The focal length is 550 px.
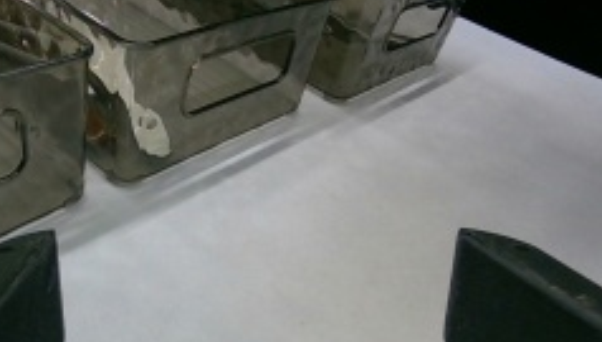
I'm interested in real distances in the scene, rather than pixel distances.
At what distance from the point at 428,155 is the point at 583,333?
0.30m

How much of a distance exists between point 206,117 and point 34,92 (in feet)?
0.34

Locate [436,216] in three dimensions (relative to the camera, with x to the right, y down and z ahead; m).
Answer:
(0.073, 0.026, 0.317)

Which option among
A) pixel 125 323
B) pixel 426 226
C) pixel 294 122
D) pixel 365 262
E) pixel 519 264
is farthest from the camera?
pixel 294 122

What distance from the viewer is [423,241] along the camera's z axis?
0.30 meters

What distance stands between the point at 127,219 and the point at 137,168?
0.03 meters

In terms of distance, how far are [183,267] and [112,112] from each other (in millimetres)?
77

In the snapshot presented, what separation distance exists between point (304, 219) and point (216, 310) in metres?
0.08

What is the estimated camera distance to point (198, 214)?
0.867 ft

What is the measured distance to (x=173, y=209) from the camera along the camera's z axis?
26.1cm

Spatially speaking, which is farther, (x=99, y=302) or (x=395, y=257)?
(x=395, y=257)

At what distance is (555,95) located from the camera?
0.50 m

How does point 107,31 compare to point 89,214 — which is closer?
point 107,31

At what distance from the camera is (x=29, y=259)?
8.0cm

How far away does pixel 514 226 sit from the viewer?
1.083 feet

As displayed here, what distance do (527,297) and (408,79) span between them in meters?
0.39

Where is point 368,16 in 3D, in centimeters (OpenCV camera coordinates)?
(3.9, -9.4, 35.7)

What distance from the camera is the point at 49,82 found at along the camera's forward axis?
19.6cm

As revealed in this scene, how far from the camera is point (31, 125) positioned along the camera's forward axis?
0.20 meters

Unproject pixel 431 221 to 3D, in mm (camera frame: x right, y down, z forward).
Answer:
(69, 28, 312)

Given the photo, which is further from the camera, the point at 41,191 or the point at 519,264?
the point at 41,191

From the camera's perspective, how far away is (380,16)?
0.36 m

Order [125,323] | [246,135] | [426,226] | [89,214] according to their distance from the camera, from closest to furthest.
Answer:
[125,323], [89,214], [426,226], [246,135]
